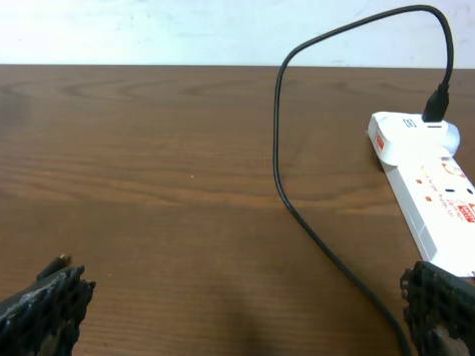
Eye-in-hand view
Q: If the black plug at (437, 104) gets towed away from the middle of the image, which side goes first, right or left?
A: right
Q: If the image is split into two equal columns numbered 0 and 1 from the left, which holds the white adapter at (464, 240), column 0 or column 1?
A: column 1
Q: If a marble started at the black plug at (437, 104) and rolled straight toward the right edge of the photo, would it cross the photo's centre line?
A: no
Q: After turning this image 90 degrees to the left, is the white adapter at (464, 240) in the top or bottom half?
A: top
